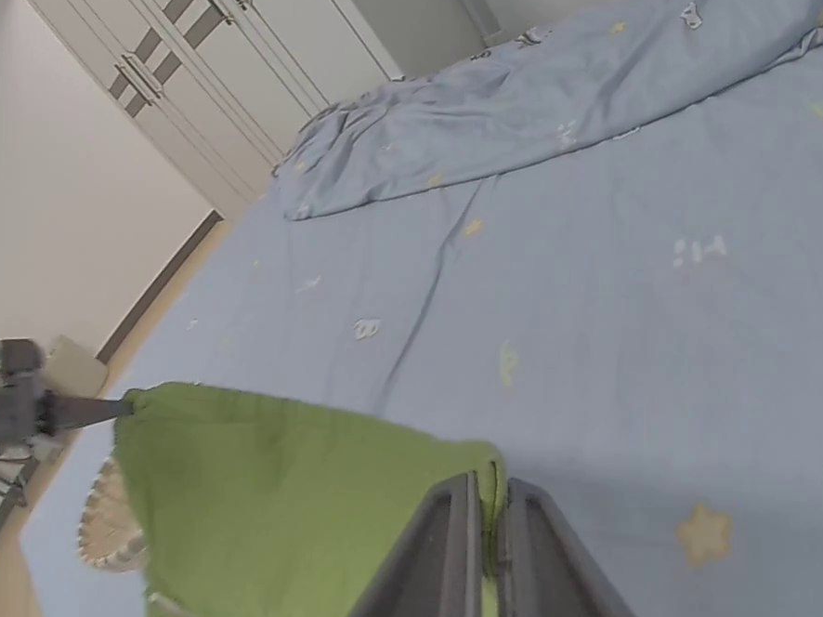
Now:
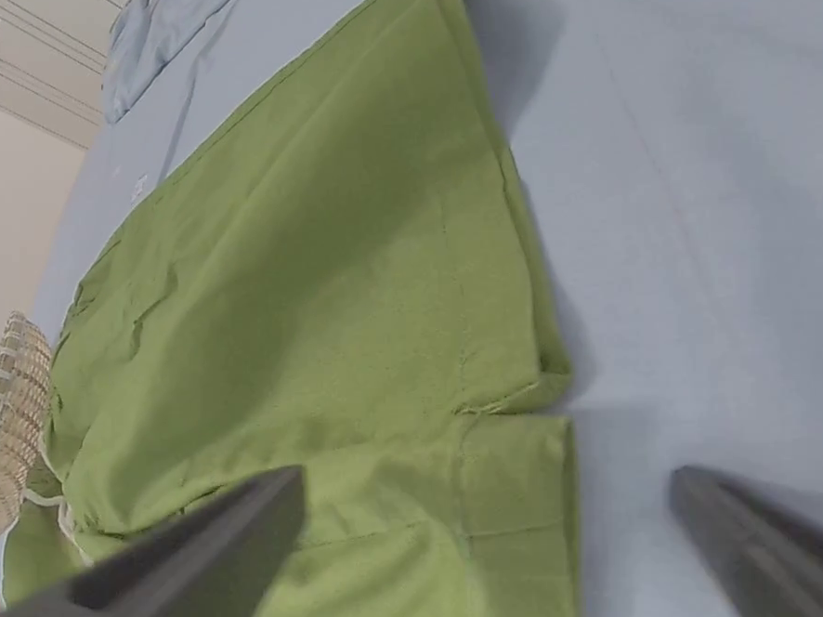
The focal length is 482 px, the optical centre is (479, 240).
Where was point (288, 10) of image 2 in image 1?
[560, 258]
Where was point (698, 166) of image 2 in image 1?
out of view
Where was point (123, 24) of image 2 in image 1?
[314, 131]
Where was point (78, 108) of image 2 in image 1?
[219, 164]
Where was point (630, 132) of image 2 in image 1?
out of view
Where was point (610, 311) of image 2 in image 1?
[811, 560]
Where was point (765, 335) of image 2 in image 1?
out of view
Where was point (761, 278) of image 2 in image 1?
out of view
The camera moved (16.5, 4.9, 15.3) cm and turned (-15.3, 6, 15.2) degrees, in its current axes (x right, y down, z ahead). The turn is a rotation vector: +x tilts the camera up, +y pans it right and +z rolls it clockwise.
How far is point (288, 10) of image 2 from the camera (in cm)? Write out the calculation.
In image 1: (560, 258)
Lens distortion: too large to triangulate
Depth ≈ 33.8 cm
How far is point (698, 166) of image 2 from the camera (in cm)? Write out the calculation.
In image 1: out of view, so can't triangulate
Depth ≈ 10.7 cm
